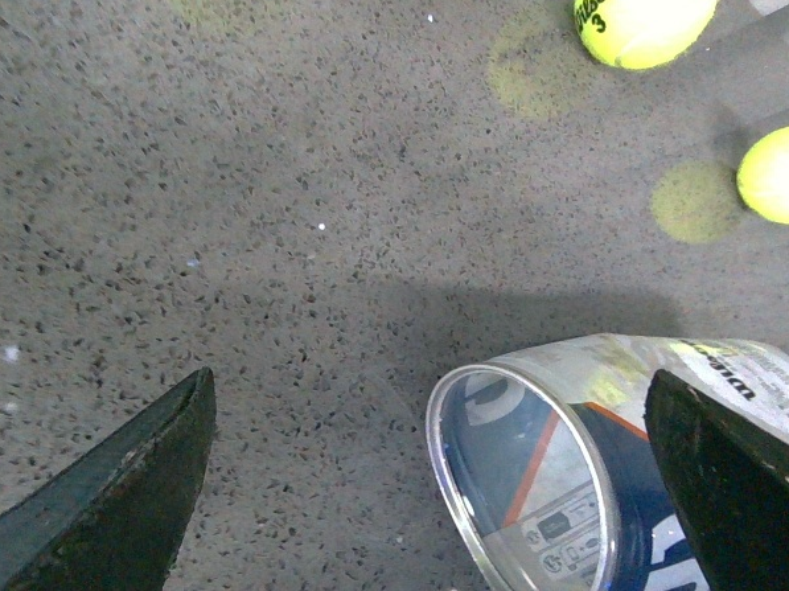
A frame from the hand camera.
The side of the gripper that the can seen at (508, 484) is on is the right.
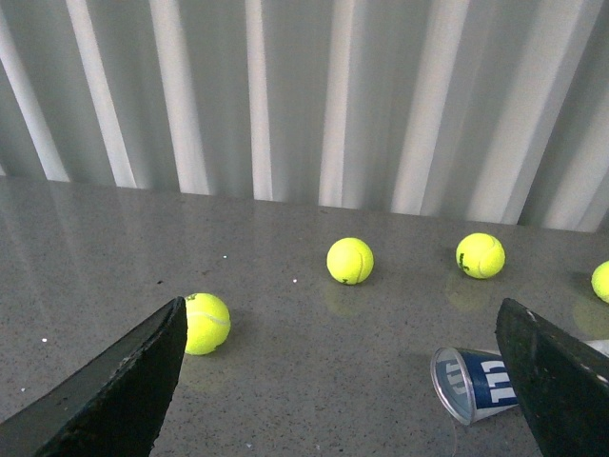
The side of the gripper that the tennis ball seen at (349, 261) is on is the right.
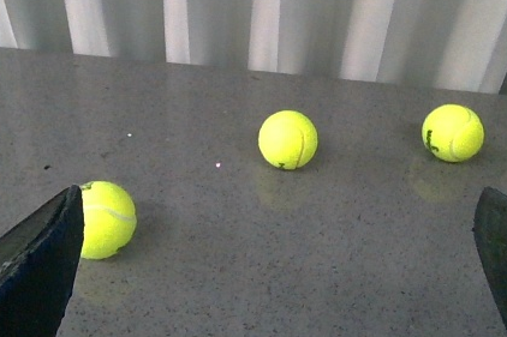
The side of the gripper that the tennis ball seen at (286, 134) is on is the right.
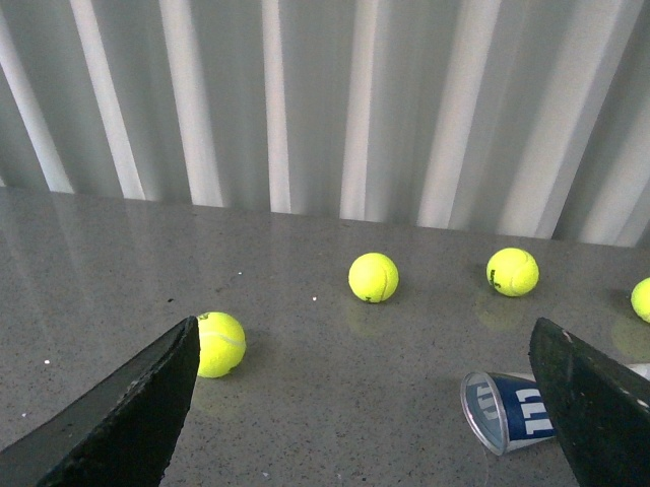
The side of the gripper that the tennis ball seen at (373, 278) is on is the right.
